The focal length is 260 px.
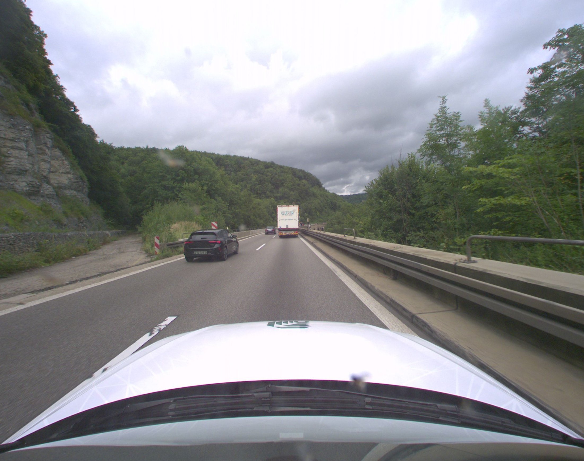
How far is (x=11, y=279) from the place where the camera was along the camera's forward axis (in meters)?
9.13

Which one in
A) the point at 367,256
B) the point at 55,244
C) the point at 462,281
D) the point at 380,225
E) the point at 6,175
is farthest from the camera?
the point at 6,175

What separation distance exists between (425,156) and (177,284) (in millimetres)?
10907

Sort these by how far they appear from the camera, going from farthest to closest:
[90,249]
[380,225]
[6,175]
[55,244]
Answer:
1. [6,175]
2. [90,249]
3. [380,225]
4. [55,244]

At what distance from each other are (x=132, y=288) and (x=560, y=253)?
39.2 ft

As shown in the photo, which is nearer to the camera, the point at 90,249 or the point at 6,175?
the point at 90,249

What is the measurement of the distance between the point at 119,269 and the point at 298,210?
2110 cm

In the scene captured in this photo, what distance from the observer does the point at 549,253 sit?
7.73 metres

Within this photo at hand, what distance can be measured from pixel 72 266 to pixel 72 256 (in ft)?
20.2

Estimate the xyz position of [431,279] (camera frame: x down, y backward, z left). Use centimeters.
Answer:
(81, -445, -236)

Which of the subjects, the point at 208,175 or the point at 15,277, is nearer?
the point at 15,277

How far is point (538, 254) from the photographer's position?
7600 mm

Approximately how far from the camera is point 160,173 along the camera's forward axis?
52.7 metres

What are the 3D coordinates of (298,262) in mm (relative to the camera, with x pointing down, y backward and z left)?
(1315, -10894, -243)

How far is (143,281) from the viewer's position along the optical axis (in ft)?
25.0

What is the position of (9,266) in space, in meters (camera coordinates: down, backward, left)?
(1.40, -9.91, 11.18)

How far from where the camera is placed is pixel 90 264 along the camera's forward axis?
42.2 feet

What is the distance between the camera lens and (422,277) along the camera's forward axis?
15.4 ft

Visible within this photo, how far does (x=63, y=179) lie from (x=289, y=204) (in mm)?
44459

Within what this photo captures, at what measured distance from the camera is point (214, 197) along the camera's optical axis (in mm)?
56504

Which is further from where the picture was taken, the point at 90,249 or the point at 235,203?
the point at 235,203

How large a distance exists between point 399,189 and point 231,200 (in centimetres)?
4868

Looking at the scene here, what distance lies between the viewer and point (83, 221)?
4318 cm
